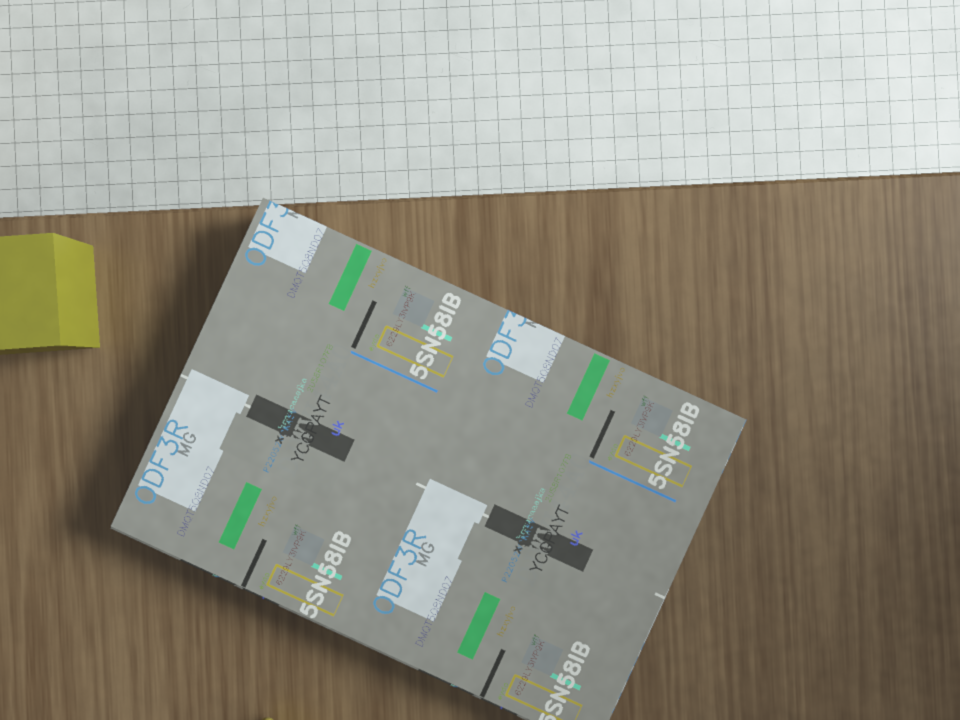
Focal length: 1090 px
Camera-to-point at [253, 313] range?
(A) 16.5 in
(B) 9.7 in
A
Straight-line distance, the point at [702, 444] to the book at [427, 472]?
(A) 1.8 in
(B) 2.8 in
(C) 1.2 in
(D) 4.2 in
D
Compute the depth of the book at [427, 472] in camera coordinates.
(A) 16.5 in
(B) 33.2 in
A
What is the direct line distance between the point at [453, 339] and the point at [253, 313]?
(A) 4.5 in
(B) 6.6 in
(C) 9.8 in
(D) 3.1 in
D
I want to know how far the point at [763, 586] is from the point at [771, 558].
0.5 in.
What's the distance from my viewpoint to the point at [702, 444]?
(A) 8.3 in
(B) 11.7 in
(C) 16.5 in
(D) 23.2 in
C
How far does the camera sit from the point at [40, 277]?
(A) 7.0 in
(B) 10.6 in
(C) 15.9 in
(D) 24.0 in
C
